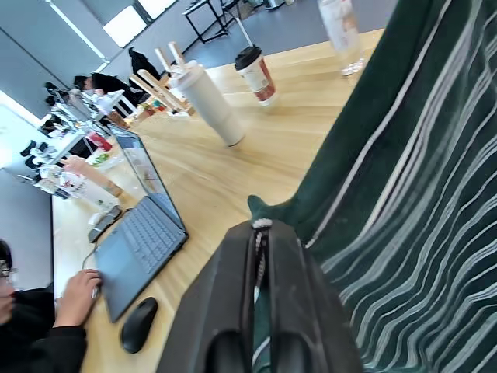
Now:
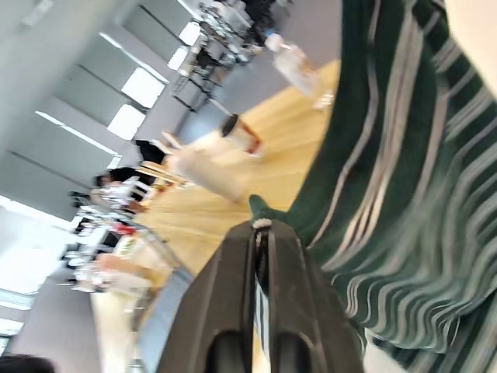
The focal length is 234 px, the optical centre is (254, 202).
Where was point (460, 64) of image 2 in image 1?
moved
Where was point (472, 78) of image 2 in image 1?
out of view
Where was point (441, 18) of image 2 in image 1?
moved
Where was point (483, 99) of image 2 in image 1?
out of view
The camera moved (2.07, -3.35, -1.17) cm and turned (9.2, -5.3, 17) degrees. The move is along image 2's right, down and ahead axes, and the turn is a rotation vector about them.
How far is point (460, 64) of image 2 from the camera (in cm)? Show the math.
In image 1: it moved, so can't triangulate
Depth ~ 10.4 cm
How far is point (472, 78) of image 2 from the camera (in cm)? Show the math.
In image 1: out of view, so can't triangulate
Depth ~ 10.7 cm
